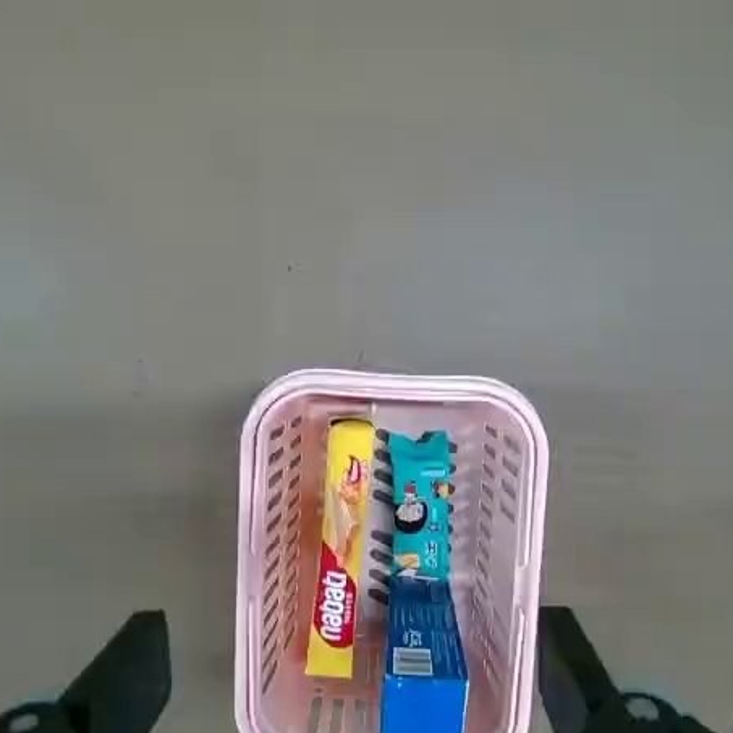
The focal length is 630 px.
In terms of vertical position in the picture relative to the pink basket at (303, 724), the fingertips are further up.
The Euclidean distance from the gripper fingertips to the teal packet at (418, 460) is 0.371 metres.
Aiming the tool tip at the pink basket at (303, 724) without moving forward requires 0.059 metres to the left and 0.223 metres down.
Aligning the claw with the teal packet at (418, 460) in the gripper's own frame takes 0.027 metres to the right and 0.046 metres down.
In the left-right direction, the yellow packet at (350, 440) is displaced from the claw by 0.025 metres to the left.
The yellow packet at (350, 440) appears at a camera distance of 0.460 metres.
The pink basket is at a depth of 0.457 metres.
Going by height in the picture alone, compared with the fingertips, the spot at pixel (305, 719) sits lower.
